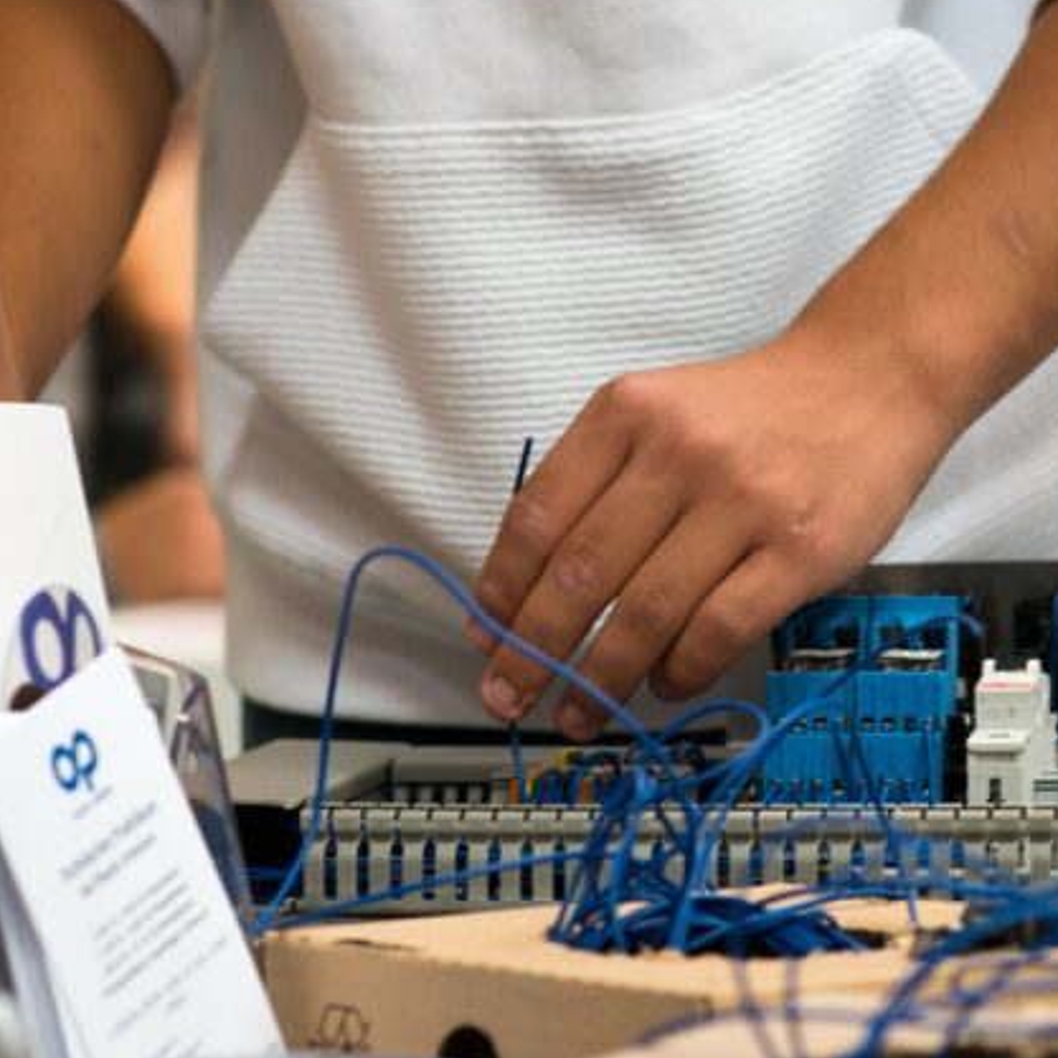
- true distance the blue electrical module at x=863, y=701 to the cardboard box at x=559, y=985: 1.3 ft
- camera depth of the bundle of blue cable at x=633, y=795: 5.5 ft
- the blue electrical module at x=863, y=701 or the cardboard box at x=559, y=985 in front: The cardboard box
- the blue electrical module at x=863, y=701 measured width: 0.3 ft
